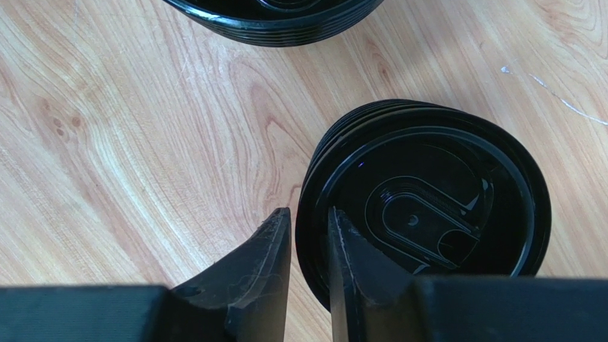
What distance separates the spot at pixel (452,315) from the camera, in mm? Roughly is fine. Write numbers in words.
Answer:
thirty-two millimetres
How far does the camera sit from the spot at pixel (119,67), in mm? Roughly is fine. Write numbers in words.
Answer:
two hundred fourteen millimetres
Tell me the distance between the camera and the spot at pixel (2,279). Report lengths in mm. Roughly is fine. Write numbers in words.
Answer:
two hundred thirty-nine millimetres
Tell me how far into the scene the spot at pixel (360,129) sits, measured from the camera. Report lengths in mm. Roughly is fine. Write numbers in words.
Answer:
one hundred thirty-three millimetres
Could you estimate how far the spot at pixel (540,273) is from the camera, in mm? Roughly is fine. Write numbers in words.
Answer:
two hundred thirty-three millimetres
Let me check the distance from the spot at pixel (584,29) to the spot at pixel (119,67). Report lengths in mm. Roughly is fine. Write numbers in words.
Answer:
two hundred fifty-four millimetres
